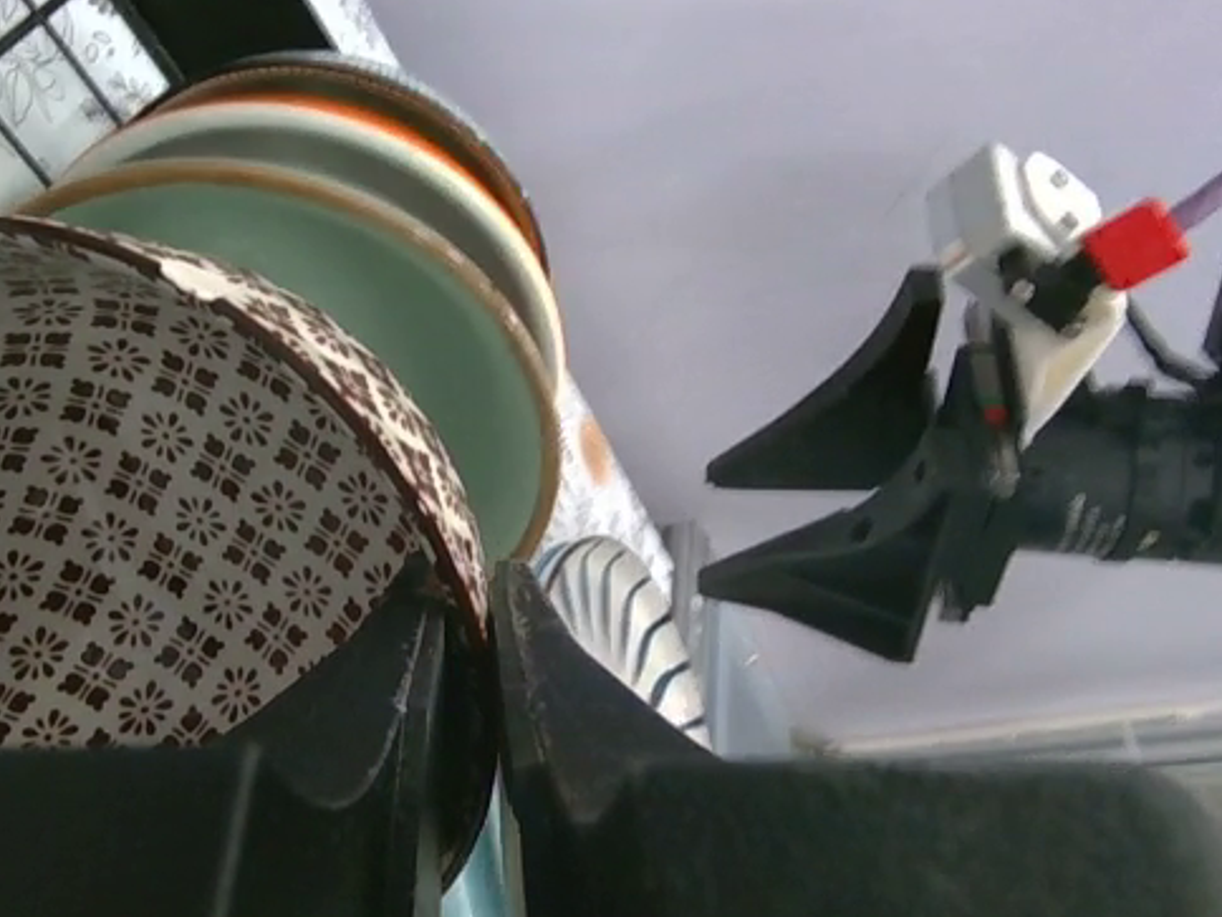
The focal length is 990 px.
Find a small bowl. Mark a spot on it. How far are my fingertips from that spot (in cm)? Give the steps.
Where the fingertips would meet: pixel (471, 579), depth: about 14.9 cm
Small bowl: pixel (407, 296), depth: about 18.2 cm
Ahead = object depth - fingertip depth = 18.2 - 14.9 = 3.3 cm
Right of the fingertips: about -1.2 cm
Down from the fingertips: about -4.8 cm
Straight-line distance = sqrt(ahead^2 + right^2 + down^2) = sqrt(3.3^2 + (-1.2)^2 + (-4.8)^2) = 5.9 cm
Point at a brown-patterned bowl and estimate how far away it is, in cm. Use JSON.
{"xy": [64, 486], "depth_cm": 16.7}
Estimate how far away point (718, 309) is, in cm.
57.8
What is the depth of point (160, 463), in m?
0.166
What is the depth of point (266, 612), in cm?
17.0
